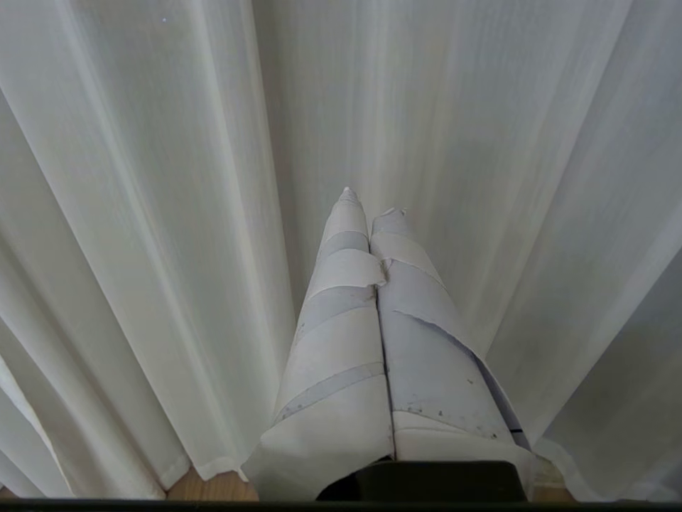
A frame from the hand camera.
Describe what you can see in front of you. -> Pale, sheer curtains hang in folds across almost the whole view. My two gripper fingers, wrapped in whitish tape or paper, reach up from the bottom and lie side by side. A little wood-coloured floor shows beneath the curtains.
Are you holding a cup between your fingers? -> No, there is no cup between my fingers.
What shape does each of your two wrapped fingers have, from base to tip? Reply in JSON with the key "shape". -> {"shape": "tapered, narrowing to a point"}
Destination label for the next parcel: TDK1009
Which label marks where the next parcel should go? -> The next parcel should go to the place labelled TDK1009.
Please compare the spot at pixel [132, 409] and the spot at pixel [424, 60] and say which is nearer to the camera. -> The spot at pixel [424, 60].
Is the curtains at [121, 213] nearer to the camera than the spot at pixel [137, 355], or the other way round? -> The curtains at [121, 213].
